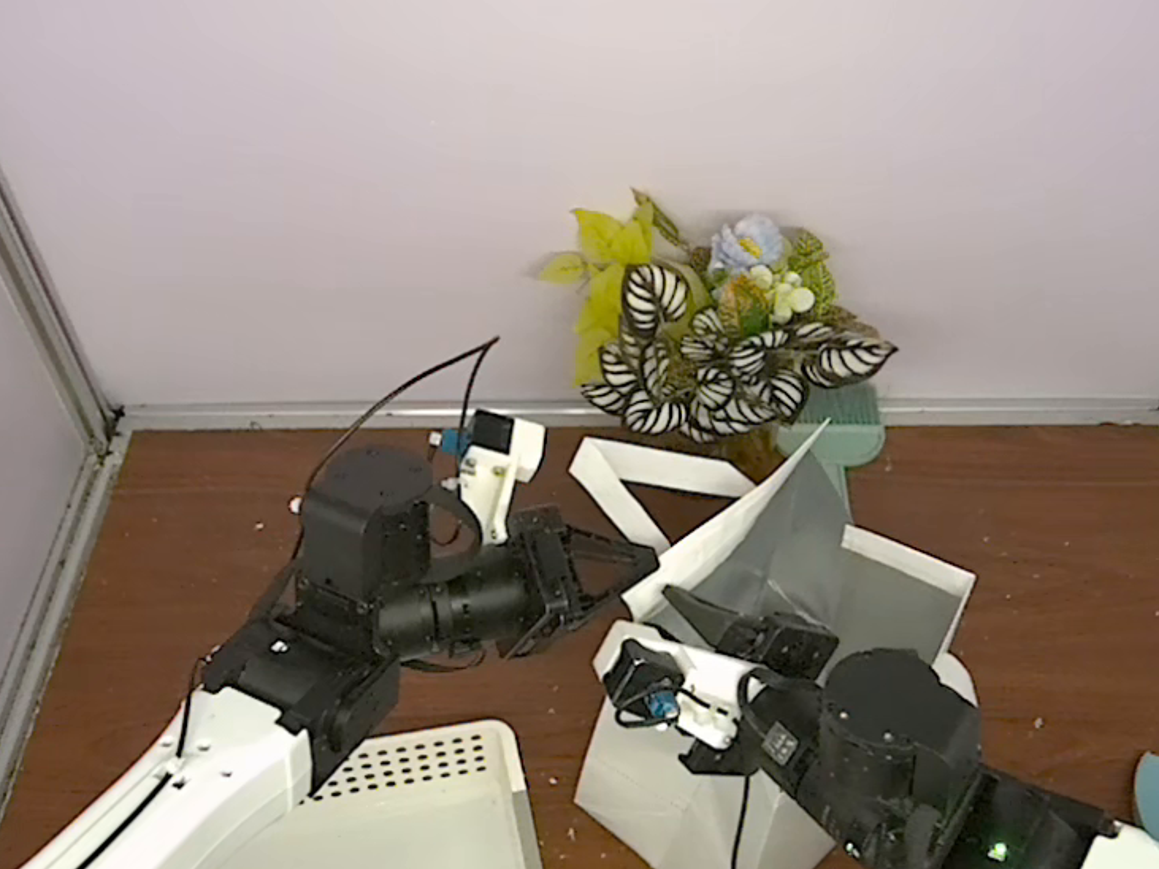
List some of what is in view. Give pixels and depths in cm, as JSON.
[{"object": "green small scoop", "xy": [850, 433], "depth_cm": 121.2}, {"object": "artificial potted plant", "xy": [723, 338], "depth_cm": 94.7}]
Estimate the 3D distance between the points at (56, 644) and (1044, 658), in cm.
91.6
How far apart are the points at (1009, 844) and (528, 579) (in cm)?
28.4
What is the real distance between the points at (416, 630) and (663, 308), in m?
0.429
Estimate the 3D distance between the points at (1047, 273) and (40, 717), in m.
1.028
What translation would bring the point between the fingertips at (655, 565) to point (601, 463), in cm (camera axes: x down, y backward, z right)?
-6.6, -3.6, -3.3
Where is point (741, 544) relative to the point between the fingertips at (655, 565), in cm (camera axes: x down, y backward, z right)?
-1.2, -5.9, 6.3
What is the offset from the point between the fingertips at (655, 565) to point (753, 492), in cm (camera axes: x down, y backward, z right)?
-4.7, -4.6, 6.9
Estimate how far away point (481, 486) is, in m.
0.708
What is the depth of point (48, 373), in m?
1.179
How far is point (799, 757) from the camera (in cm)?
60.3
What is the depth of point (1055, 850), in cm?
54.3
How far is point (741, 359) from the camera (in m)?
0.917
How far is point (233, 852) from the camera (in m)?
0.539
